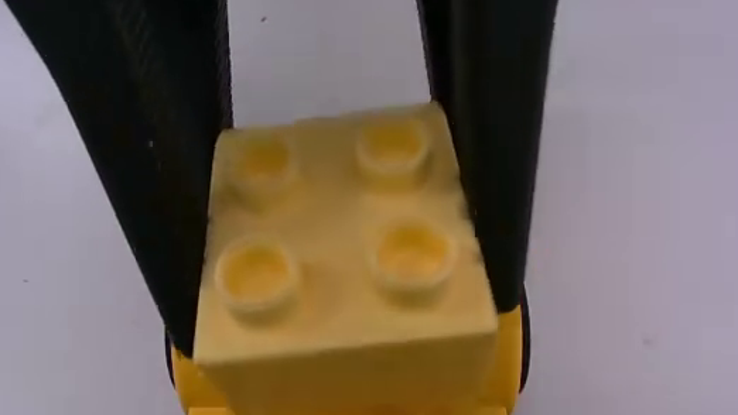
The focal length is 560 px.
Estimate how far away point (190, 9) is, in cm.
8.1
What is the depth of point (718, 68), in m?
0.159
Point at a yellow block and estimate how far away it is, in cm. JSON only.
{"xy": [347, 301], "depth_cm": 6.4}
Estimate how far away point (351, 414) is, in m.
0.082
